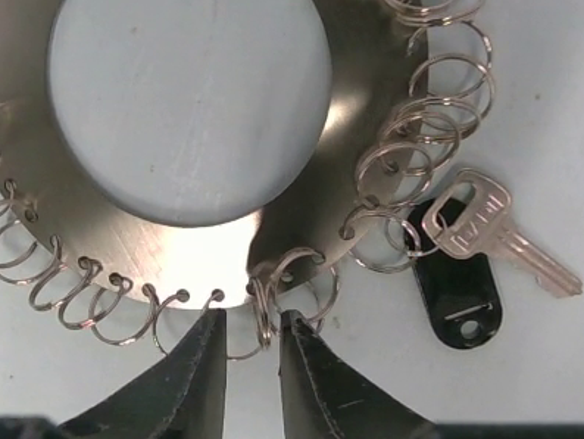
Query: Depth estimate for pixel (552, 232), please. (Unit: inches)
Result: 7.1 in
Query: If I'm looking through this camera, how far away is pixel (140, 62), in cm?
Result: 17.7 cm
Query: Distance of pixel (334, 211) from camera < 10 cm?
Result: no
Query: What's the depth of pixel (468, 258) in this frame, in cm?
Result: 17.8 cm
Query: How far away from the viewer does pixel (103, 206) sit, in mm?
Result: 186 mm
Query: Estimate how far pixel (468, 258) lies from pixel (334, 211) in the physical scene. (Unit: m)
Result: 0.043 m
